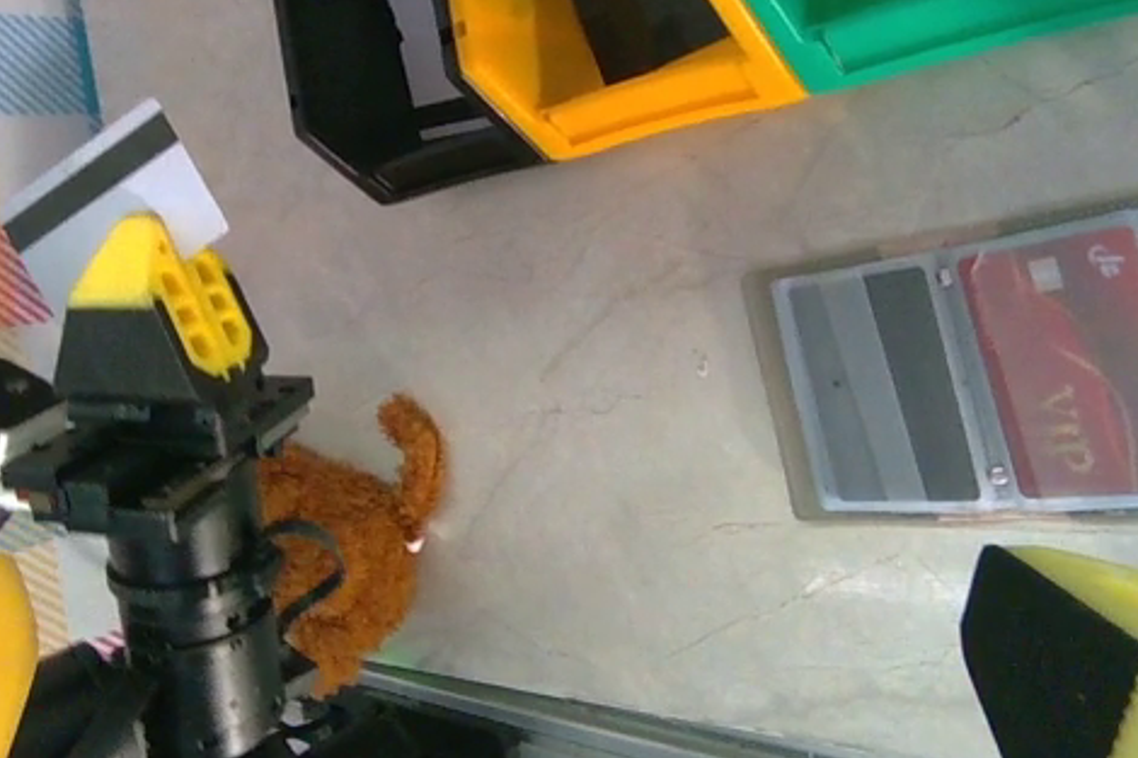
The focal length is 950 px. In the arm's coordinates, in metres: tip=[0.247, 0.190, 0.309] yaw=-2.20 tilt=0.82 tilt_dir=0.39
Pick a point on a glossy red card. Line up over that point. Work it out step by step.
Glossy red card: pixel (1088, 362)
Where the gripper would land: (1101, 300)
Gap right in the picture ≈ -0.003 m
Gap up in the picture ≈ -0.021 m
Picture right, in the arm's axes = (cos(yaw), sin(yaw)) = (cos(-2.20), sin(-2.20)) = (-0.589, -0.808)
Picture up, in the arm's axes = (-sin(yaw), cos(yaw)) = (0.808, -0.589)
Move = gap right × picture right + gap up × picture up = -0.003 × (-0.589, -0.808) + (-0.021) × (0.808, -0.589) = (-0.015, 0.015) m
Target = tip + move = (0.247, 0.190) + (-0.015, 0.015) = (0.232, 0.205) m
Length of the move = √((-0.015)² + 0.015²) = 0.021 m
Lined up already (within 0.02 m)? 0.021 ≥ 0.02, so no
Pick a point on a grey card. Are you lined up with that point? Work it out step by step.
Grey card: pixel (904, 381)
Where the gripper would land: (1101, 300)
Gap right in the picture ≈ -0.061 m
Gap up in the picture ≈ -0.035 m
Picture right, in the arm's axes = (cos(yaw), sin(yaw)) = (cos(-2.20), sin(-2.20)) = (-0.589, -0.808)
Picture up, in the arm's axes = (-sin(yaw), cos(yaw)) = (0.808, -0.589)
Move = gap right × picture right + gap up × picture up = -0.061 × (-0.589, -0.808) + (-0.035) × (0.808, -0.589) = (0.008, 0.070) m
Target = tip + move = (0.247, 0.190) + (0.008, 0.070) = (0.255, 0.260) m
Length of the move = √(0.008² + 0.070²) = 0.070 m
Lined up (within 0.02 m)? 0.070 ≥ 0.02, so no
